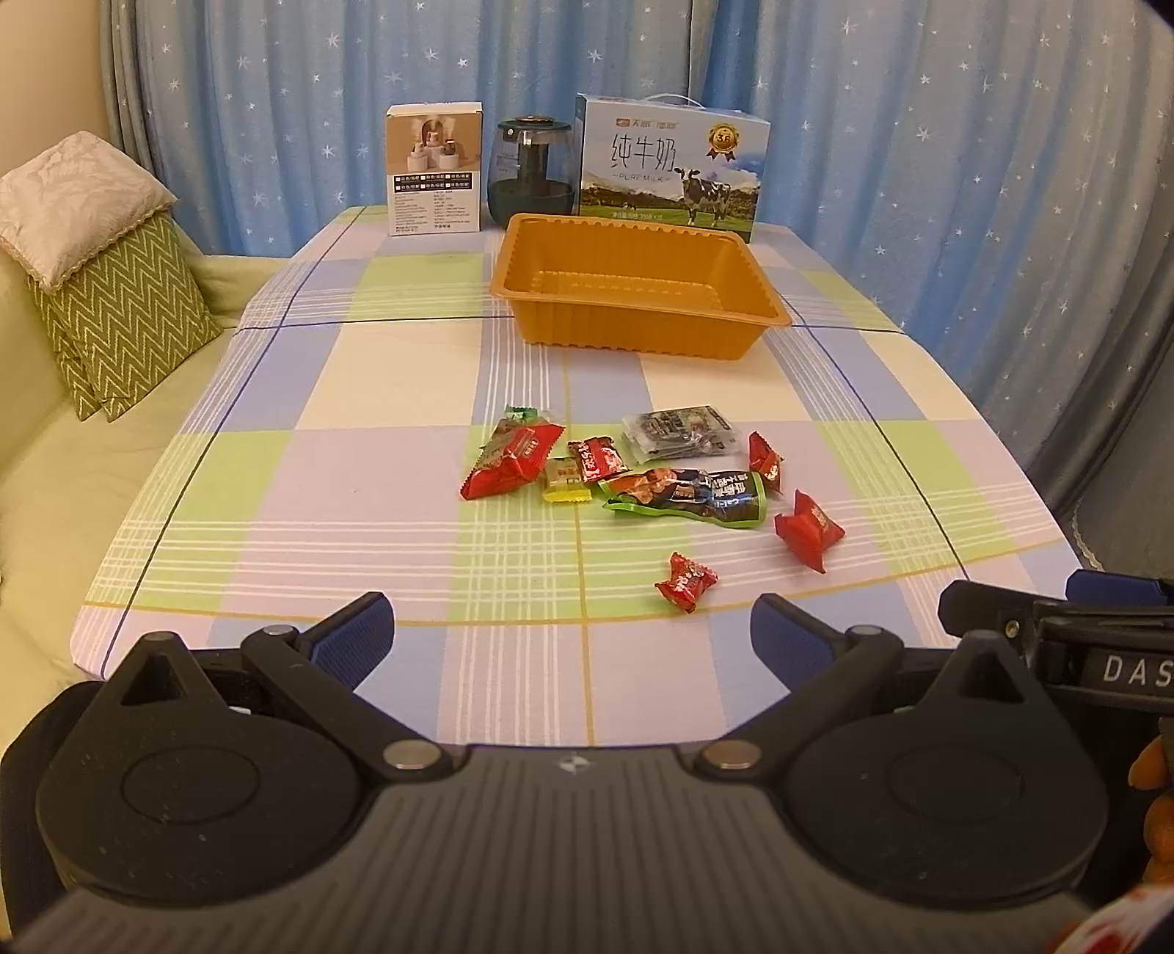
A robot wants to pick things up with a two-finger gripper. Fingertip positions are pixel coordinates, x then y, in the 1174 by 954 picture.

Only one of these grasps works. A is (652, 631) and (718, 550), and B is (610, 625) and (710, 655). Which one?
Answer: A

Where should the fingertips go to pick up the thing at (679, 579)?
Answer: [[649, 574], [726, 603]]

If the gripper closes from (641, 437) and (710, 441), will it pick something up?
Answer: No

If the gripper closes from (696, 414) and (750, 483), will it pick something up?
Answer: No

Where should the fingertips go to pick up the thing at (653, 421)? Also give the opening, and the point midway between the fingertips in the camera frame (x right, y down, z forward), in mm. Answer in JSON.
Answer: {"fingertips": [[655, 408], [706, 476]], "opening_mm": 81, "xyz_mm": [81, -18, 412]}

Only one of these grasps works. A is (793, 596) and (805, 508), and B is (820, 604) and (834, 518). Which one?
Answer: A

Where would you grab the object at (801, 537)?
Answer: [[755, 528], [837, 575]]

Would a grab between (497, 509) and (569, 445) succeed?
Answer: Yes

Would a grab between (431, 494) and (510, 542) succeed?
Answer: No

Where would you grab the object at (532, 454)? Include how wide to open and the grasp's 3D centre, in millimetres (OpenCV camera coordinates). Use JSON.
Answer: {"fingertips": [[473, 445], [570, 473]], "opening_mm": 72, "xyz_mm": [-36, -3, 377]}

